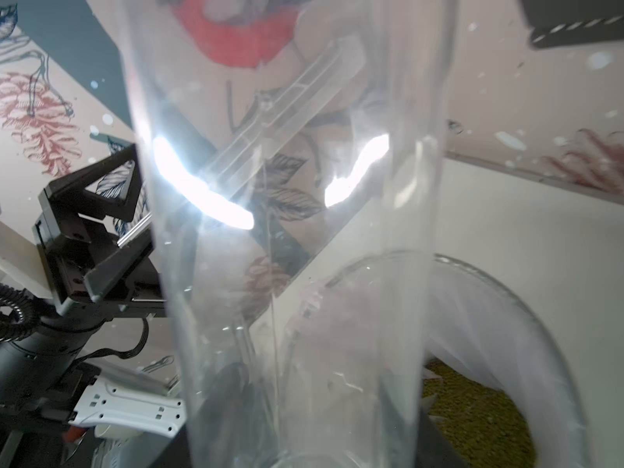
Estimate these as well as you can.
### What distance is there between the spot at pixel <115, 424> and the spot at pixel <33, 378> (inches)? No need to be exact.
12

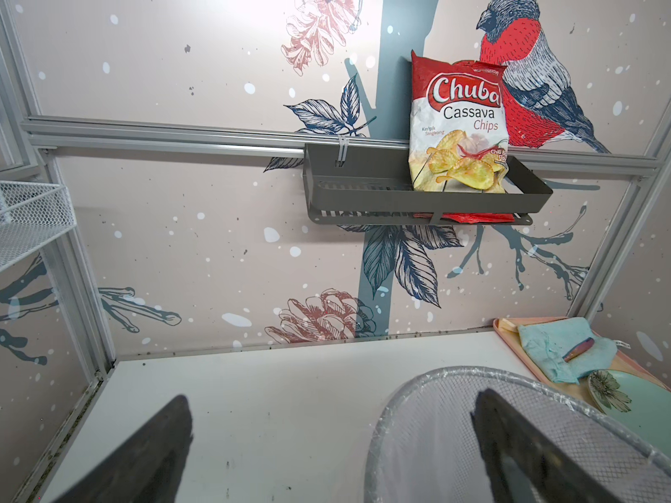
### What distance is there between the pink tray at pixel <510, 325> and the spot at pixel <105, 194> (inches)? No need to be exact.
36

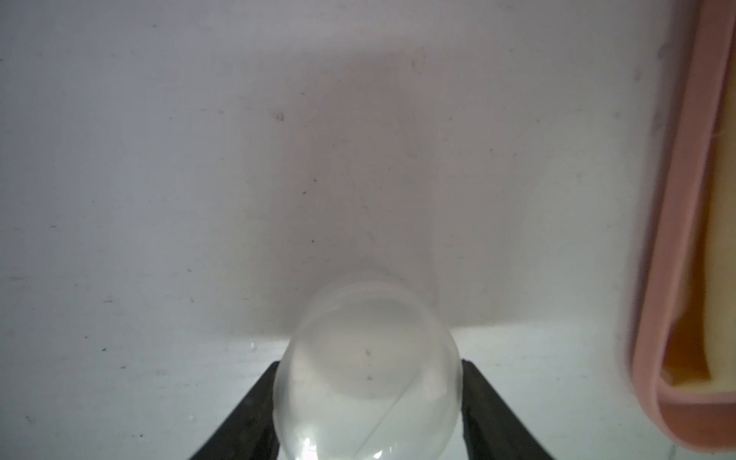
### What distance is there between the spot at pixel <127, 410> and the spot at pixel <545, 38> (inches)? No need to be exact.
8

